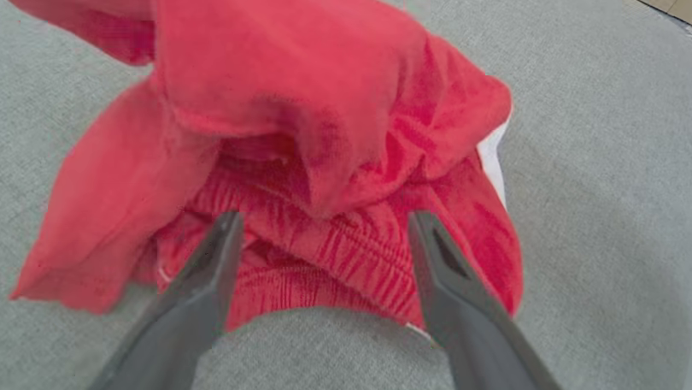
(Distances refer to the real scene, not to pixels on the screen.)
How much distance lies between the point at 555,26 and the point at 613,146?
0.417 feet

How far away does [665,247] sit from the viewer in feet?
0.77

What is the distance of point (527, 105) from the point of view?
0.27m

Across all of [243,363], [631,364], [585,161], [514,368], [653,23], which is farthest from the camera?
[653,23]

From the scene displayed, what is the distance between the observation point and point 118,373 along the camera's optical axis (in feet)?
0.20

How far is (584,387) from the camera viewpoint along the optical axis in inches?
7.25

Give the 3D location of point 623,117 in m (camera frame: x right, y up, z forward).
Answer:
(0.184, 0.052, 0.284)

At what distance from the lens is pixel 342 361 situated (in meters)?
0.16

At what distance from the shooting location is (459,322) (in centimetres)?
7.6

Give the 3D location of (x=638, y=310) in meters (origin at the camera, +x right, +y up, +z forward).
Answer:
(0.144, -0.057, 0.213)

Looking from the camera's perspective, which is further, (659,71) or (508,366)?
(659,71)

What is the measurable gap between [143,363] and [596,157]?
0.27m

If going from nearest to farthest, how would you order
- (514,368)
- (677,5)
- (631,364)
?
(514,368), (631,364), (677,5)

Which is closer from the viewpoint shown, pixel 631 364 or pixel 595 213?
pixel 631 364

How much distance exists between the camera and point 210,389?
147mm

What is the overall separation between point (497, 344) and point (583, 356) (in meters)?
0.15

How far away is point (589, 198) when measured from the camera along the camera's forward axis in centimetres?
23.9

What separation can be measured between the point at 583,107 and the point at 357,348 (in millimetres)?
226

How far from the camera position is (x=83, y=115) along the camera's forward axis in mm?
211

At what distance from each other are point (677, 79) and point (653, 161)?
109 mm

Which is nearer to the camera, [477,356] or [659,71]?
[477,356]

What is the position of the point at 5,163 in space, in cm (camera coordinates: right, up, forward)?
(-16.7, 1.5, 18.9)

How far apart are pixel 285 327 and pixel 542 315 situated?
0.12 meters
